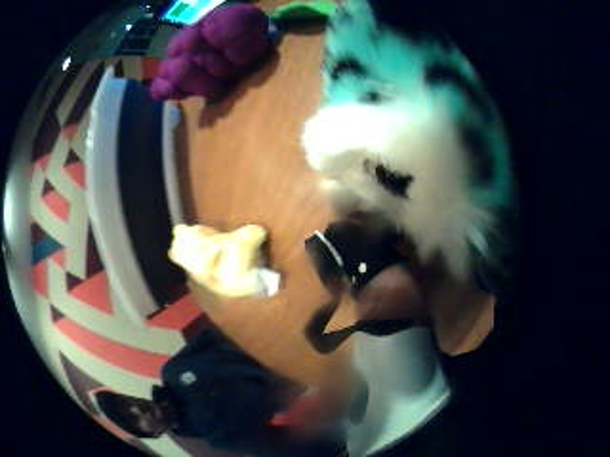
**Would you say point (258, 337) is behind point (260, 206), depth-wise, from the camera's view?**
Yes

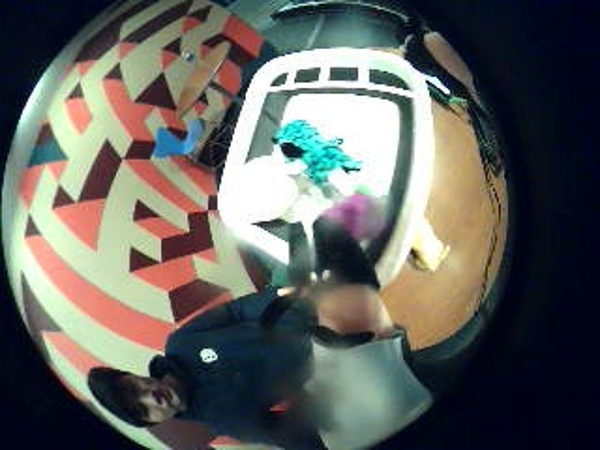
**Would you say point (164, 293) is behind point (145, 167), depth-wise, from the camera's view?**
No

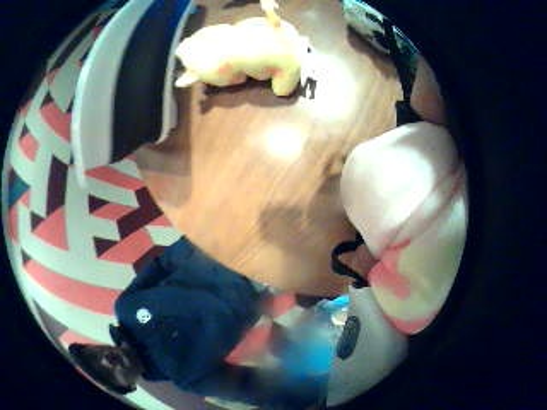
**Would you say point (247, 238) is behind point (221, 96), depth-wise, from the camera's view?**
Yes

